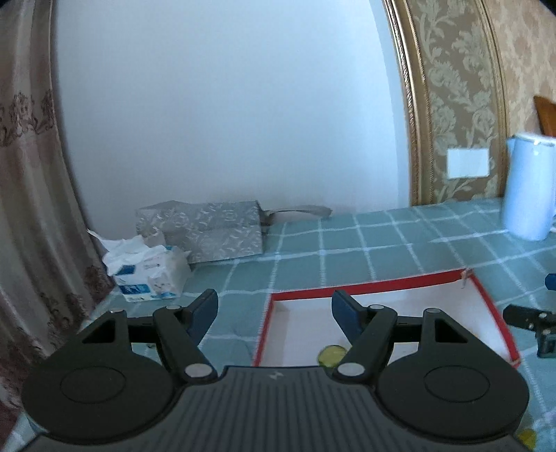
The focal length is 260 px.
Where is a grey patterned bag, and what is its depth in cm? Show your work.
Pixel: (217, 231)
Edges: (199, 262), (200, 203)
Size in the image = sqrt((200 - 199)**2 + (262 - 203)**2) = 59 px
Actual size ~ 12.6 cm
Distance = focal length * actual size / size in the image = 260 * 12.6 / 59 = 55.5 cm
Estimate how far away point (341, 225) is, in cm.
61.1
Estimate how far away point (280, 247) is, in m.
0.572
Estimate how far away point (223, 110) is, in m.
0.724
